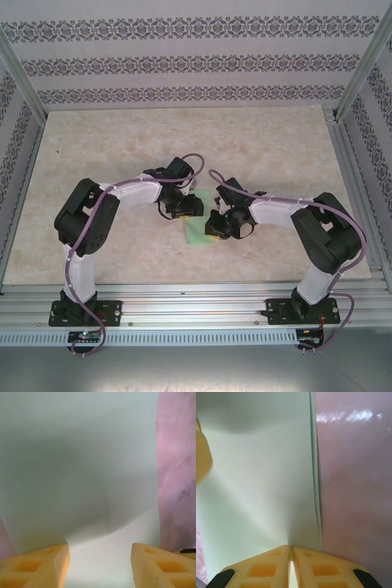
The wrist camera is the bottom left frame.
How much more forward travel do the fingers need to be level with the table strip @ <194, 473> (centimetres)? 5 centimeters.
pointing line of jaws within 3.7 centimeters of the table strip @ <194, 473>
True or false? False.
